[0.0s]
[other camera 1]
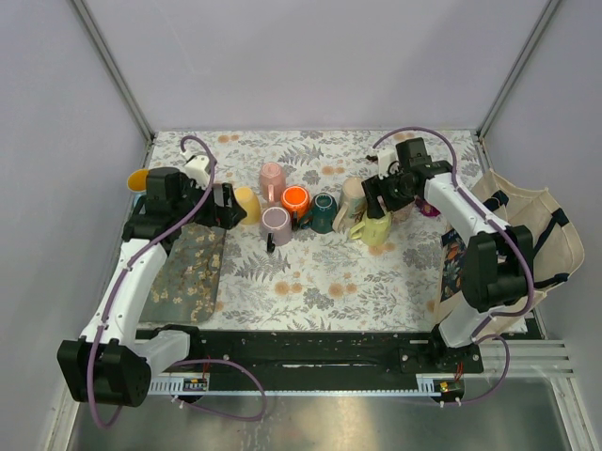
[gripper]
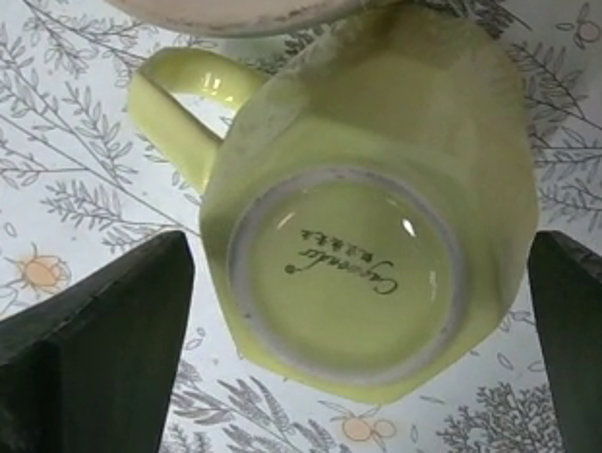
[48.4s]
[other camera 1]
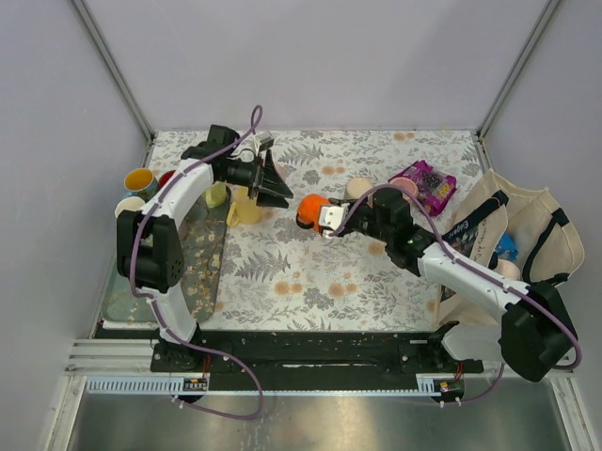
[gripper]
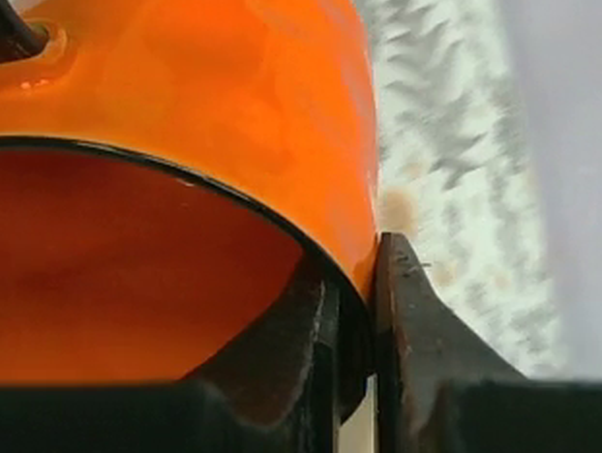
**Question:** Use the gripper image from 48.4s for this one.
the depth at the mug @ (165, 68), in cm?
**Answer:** 11.4cm.

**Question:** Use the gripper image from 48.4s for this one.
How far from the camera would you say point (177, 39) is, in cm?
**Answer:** 12.0cm.

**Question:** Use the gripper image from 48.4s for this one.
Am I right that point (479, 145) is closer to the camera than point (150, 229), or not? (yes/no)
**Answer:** No.

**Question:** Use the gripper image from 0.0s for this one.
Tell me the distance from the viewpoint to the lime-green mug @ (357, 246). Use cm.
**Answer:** 14.9cm.

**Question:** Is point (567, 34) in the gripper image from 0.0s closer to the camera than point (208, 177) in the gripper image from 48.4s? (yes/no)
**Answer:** No.

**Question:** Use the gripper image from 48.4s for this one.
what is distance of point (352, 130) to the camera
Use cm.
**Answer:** 13.5cm.

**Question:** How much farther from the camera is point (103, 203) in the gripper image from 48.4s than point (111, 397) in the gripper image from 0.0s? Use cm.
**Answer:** 5.6cm.

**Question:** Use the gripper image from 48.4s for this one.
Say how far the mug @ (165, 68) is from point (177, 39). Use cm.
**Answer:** 0.8cm.

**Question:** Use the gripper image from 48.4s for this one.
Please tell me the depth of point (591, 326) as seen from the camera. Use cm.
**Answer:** 60.6cm.

